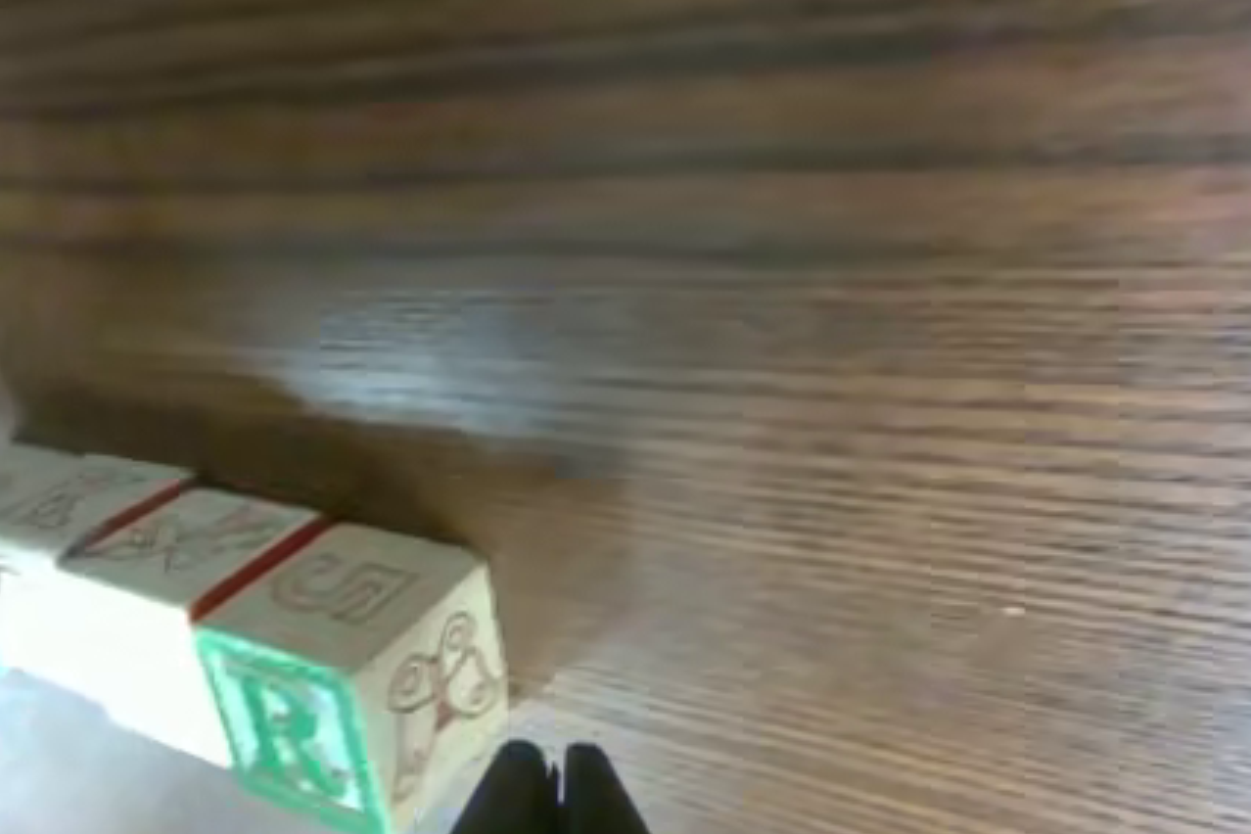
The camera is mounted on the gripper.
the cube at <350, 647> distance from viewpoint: 121 mm
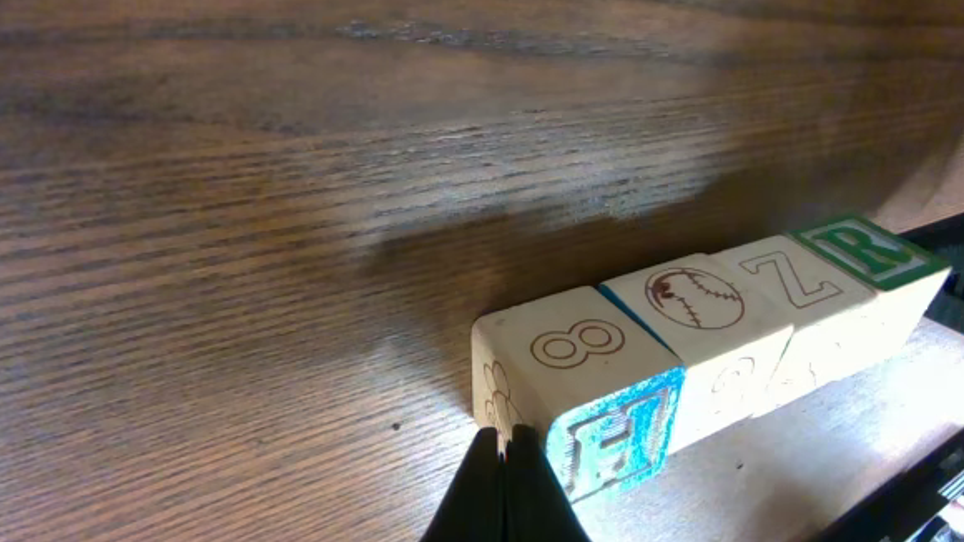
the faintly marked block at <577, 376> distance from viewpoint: 96 mm
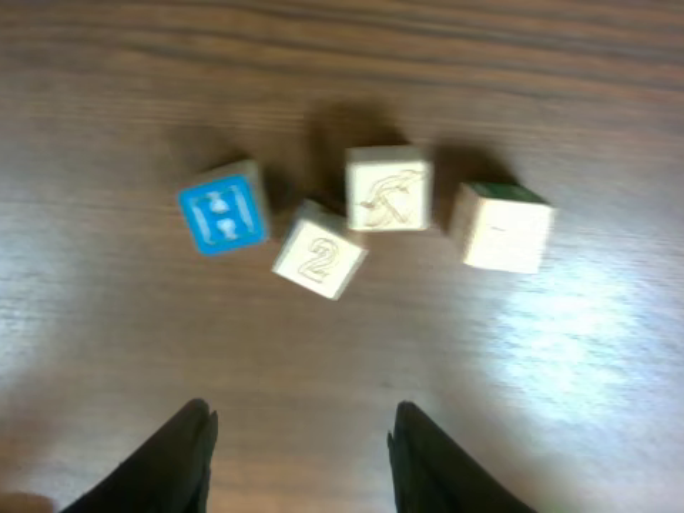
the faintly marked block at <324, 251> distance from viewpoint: 210 mm
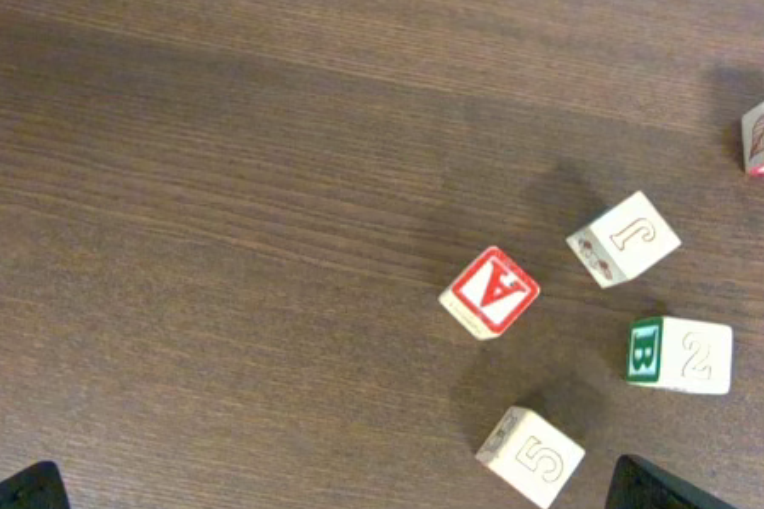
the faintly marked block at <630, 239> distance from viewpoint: 246 mm
